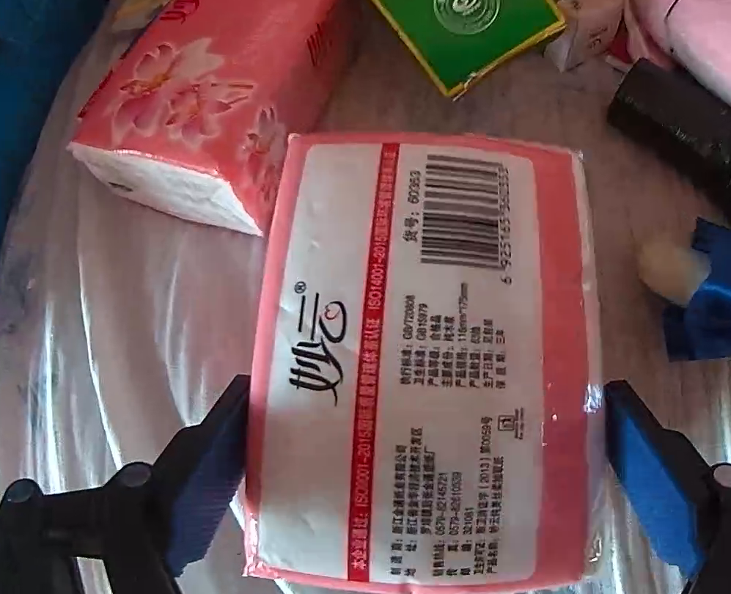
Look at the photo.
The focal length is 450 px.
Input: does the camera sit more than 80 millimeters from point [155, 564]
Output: no
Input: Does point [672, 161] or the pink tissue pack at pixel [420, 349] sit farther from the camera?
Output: point [672, 161]
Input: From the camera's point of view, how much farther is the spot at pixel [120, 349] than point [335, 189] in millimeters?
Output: 49 millimeters
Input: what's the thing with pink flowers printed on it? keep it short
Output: a pack of tissues
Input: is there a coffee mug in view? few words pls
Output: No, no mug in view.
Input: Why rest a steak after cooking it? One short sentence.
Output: Resting lets the juices settle back into the meat so fewer run out when you cut it.
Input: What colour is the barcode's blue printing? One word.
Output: Black
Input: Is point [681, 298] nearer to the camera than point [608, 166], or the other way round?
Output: point [681, 298]
